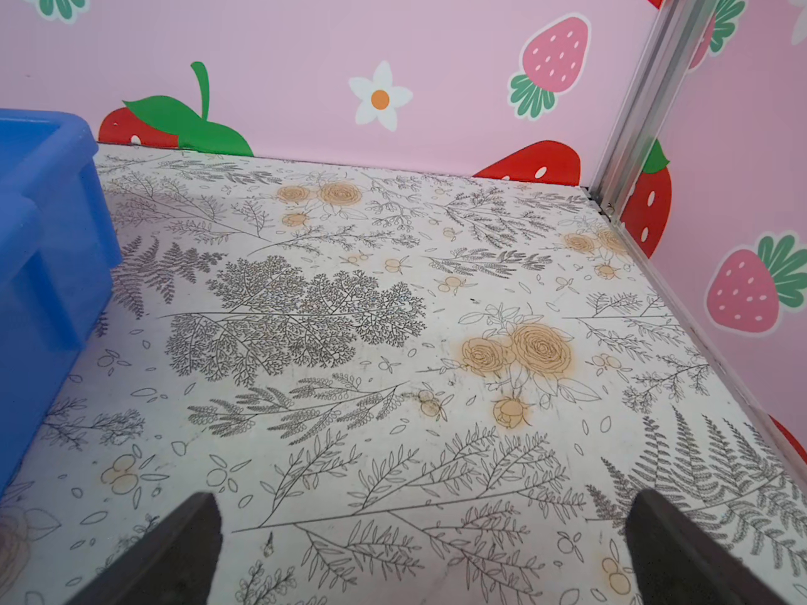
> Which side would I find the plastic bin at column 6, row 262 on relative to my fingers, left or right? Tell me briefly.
Looks like left.
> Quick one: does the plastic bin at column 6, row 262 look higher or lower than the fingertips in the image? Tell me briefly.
In the image, the plastic bin at column 6, row 262 appears higher than the fingertips.
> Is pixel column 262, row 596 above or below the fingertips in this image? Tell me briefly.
In the image, pixel column 262, row 596 is below the fingertips.
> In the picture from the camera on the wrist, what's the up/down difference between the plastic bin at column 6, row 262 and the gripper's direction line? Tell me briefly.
Just 1.1 inches up.
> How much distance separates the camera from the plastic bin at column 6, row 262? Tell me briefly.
5.6 inches, roughly.
